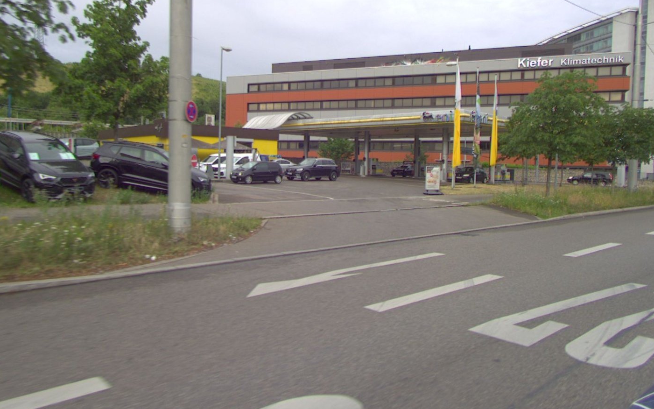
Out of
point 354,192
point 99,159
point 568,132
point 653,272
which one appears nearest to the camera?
point 653,272

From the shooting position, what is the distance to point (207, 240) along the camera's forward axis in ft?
29.4

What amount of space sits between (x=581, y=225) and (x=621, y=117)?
14810 millimetres

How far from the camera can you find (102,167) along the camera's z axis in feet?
50.0

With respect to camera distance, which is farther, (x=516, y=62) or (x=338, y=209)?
(x=516, y=62)

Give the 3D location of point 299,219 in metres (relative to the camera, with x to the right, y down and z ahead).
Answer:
(-0.77, 0.40, 12.82)

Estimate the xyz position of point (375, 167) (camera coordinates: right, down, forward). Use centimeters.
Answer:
(505, -383, 5017)

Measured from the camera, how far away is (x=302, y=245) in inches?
377

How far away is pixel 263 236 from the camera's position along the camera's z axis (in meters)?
9.99

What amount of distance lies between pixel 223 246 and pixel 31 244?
10.7ft

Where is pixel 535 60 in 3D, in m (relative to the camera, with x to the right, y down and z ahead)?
(34.75, -23.43, 81.14)

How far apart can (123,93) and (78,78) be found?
164 centimetres

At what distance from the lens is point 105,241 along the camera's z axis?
730 cm

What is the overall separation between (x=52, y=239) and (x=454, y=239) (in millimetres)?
8616

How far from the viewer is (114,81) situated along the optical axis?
52.0ft

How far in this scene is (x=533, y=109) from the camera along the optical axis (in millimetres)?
21743

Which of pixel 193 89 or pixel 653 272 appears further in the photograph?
pixel 193 89

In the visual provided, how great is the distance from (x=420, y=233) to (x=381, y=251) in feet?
9.42

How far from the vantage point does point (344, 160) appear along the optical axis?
68.0 metres

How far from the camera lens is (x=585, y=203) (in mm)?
21025

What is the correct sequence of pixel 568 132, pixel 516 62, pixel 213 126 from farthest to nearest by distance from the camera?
pixel 516 62 > pixel 213 126 > pixel 568 132

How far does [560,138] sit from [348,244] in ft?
45.9

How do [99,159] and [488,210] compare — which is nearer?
[99,159]
